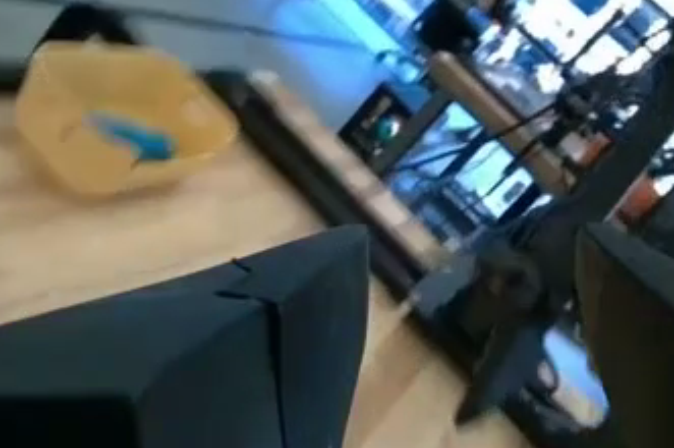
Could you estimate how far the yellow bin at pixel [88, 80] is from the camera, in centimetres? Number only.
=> 50.4
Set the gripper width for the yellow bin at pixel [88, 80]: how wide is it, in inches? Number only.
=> 6.5
